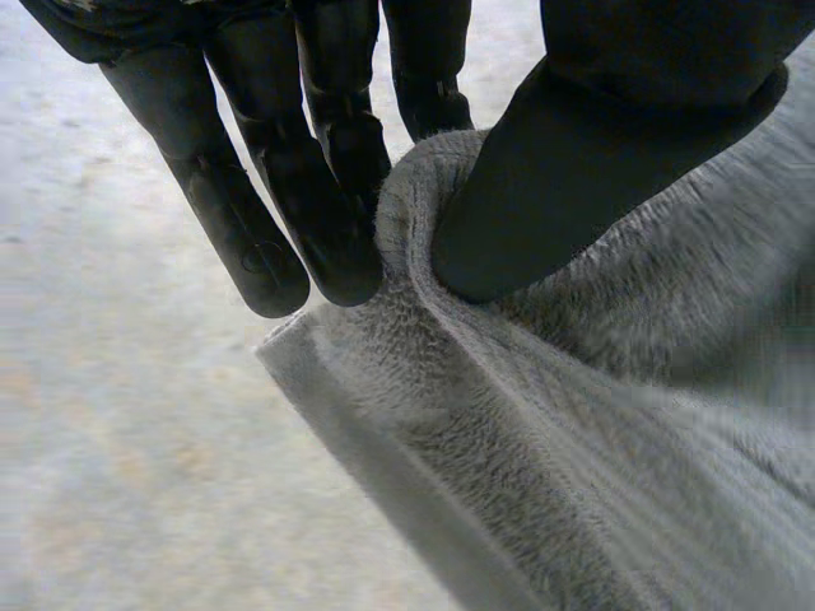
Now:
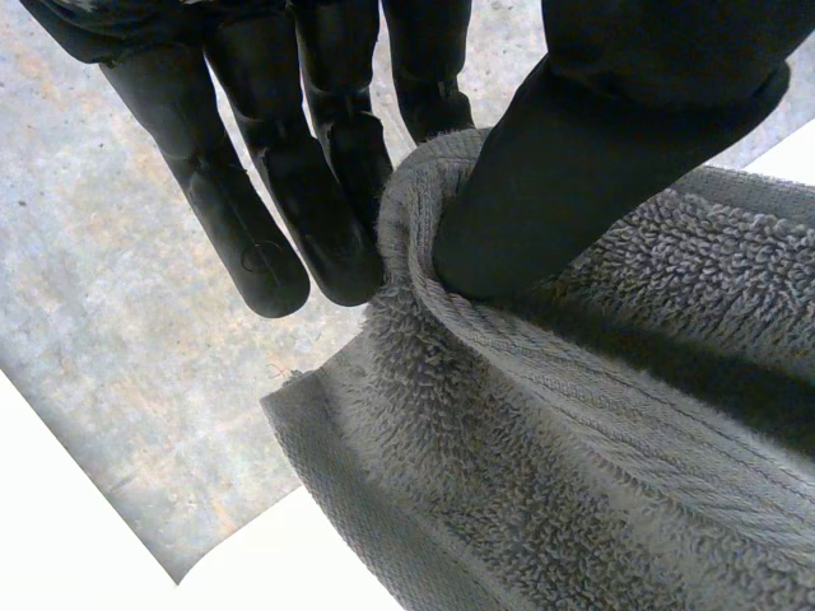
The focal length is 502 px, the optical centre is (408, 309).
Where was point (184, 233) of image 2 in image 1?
[164, 538]
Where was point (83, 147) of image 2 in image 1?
[60, 457]
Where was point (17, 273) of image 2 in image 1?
out of view
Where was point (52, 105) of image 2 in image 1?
[32, 417]
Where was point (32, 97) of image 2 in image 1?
[12, 412]
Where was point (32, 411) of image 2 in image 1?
out of view
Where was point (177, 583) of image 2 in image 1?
out of view
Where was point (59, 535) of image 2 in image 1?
out of view
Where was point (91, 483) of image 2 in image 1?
out of view
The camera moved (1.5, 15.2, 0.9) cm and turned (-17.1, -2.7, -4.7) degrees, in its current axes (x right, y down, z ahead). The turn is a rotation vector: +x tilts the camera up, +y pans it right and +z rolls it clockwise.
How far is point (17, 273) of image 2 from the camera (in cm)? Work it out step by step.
Match in image 1: out of view, so can't triangulate
Depth by eye ~ 56.7 cm
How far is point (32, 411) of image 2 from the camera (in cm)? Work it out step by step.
Match in image 1: out of view, so can't triangulate
Depth by eye ~ 57.3 cm
